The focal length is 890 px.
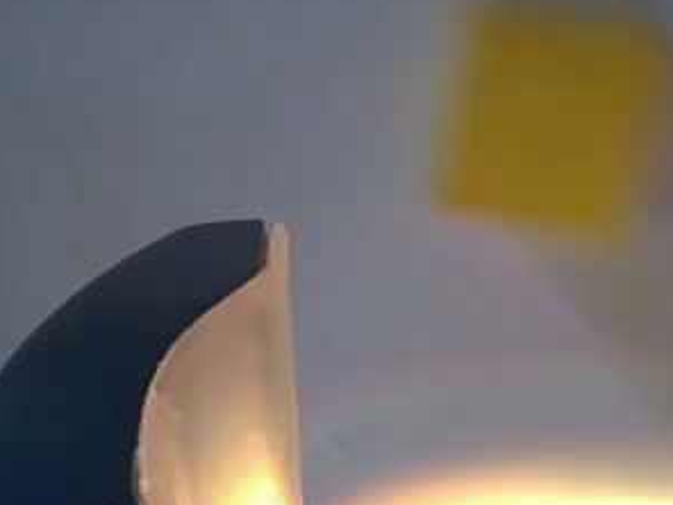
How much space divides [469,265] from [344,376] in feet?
0.166

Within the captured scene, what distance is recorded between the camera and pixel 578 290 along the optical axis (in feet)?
0.767

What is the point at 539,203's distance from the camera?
0.746ft

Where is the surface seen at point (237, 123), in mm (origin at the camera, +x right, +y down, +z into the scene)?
(-26, -34, 236)

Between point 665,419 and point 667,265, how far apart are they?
45mm

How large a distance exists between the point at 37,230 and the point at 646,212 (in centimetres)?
17.0

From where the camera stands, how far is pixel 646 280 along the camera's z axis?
0.229 meters

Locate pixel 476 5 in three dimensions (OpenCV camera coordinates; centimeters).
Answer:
(3.2, -5.7, 21.3)

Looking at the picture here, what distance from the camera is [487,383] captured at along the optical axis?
9.80 inches

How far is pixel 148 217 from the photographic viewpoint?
0.829ft

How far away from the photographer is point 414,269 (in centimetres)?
24.1

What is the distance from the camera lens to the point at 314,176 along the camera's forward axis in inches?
9.34

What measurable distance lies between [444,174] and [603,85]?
4.3 centimetres

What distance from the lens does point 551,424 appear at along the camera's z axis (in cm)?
25.0

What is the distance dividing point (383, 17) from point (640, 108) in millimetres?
64

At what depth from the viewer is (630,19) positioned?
0.208m

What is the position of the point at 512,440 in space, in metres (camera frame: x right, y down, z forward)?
(0.050, 0.054, 0.254)
